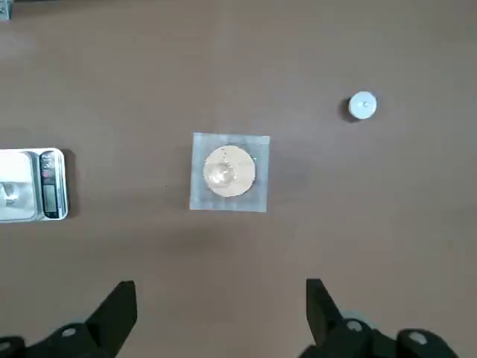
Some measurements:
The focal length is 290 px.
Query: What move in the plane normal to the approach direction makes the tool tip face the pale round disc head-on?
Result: Right by 0.2 inches, then up by 0.3 inches.
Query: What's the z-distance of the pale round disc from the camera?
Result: 18.3 inches.
